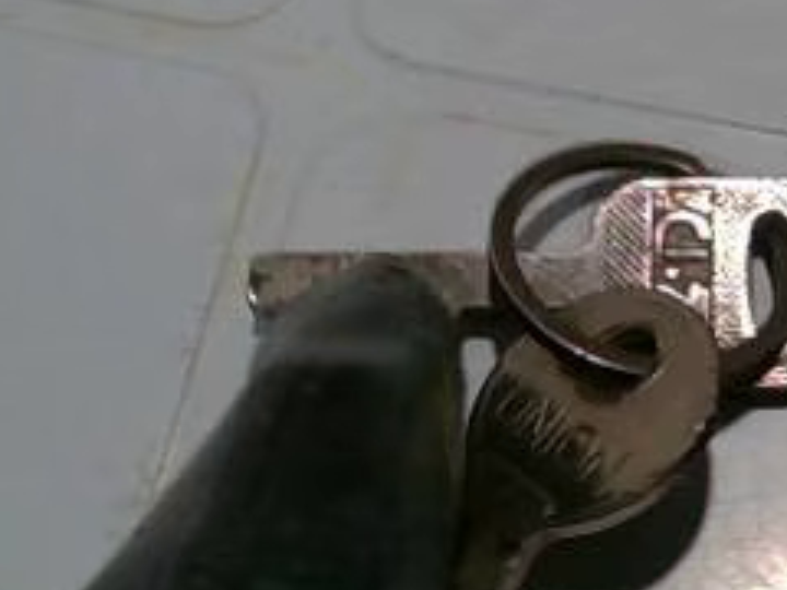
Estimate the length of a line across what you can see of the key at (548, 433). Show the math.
Physical size ≈ 1.5 cm
Edge pixels: (498, 360), (612, 525)
Size in the image = √((612 − 498)² + (525 − 360)²) = 201 px
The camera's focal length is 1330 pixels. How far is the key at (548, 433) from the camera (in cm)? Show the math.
Depth = focal length × physical size / size in the image = 1330 × 1.5 / 201 = 9.9 cm
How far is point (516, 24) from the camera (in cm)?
13.0
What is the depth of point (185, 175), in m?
0.123
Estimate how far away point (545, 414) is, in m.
0.100
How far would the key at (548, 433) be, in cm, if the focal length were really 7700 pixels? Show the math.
Depth = focal length × physical size / size in the image = 7700 × 1.5 / 201 = 57.5 cm
